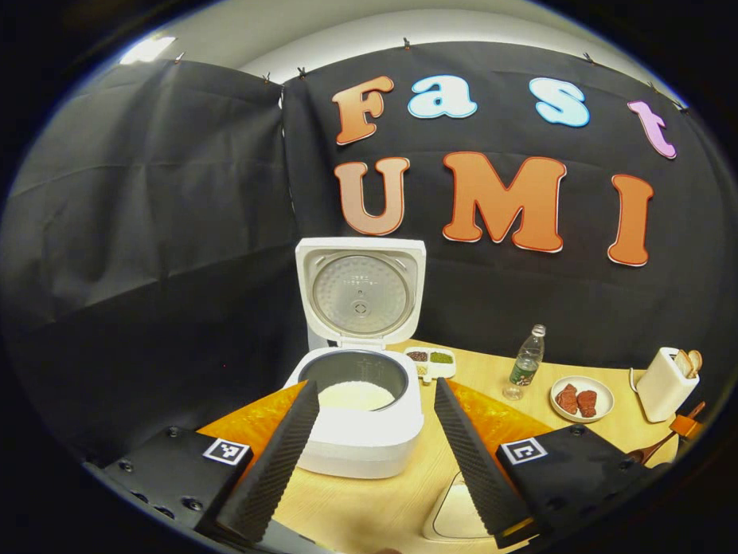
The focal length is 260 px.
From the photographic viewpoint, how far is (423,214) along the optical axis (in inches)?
30.09

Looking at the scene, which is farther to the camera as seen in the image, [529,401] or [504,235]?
[504,235]

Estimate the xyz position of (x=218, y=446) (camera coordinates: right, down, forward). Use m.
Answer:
(-0.053, 0.067, 0.058)

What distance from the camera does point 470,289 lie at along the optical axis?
29.23 inches

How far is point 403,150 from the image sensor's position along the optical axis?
73.1cm

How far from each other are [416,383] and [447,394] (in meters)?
0.33

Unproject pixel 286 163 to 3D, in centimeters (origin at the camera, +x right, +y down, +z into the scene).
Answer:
(-37.4, -58.2, 100.1)

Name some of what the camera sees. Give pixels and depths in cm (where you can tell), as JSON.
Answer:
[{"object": "white rice cooker", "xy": [358, 426], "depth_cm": 29.7}, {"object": "pale rounded container", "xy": [458, 516]}]

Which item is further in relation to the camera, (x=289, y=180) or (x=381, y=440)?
(x=289, y=180)

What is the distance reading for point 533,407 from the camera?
0.46 meters

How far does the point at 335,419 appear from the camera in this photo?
308mm

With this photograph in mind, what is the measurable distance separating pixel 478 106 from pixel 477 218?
407 millimetres

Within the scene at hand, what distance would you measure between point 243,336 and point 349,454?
743mm

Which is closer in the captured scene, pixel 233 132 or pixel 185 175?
pixel 185 175

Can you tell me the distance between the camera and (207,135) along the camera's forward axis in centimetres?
62.6

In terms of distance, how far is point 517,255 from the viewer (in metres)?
0.63

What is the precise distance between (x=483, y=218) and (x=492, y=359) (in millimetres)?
489

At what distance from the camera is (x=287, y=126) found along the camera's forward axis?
950 mm
